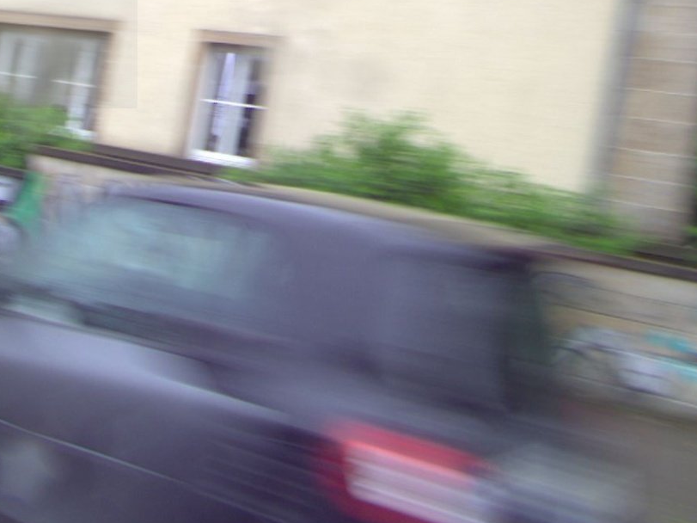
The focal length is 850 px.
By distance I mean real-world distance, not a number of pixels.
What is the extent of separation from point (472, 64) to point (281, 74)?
2783 mm

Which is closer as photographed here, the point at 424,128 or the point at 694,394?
the point at 694,394

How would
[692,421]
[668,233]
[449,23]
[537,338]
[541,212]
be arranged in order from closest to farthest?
[537,338] → [692,421] → [541,212] → [668,233] → [449,23]

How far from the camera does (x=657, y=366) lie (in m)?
7.97

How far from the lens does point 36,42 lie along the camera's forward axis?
14573mm

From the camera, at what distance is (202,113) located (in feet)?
43.5

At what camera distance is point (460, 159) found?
31.0ft

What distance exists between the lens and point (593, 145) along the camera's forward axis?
11.2 metres

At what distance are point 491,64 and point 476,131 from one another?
0.88 m

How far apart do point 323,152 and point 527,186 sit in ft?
9.03

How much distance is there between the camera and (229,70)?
15.0 m

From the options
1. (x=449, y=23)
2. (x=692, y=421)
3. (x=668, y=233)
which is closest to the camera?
(x=692, y=421)

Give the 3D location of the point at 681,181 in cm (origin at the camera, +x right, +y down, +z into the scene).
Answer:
(387, -94, 1082)

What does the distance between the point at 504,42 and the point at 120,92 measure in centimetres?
613

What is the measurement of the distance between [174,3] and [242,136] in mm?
3324

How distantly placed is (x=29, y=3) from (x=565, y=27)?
9.04 meters

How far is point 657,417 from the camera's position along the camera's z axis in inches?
314

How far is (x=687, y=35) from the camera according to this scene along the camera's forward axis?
10.8 meters

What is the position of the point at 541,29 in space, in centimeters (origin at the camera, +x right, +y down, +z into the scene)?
(245, -290, 1134)

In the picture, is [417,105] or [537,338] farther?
[417,105]

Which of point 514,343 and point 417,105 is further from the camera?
point 417,105

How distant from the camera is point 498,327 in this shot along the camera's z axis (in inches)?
119

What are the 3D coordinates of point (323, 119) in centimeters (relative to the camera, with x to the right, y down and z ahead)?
(-38, -199, 1236)
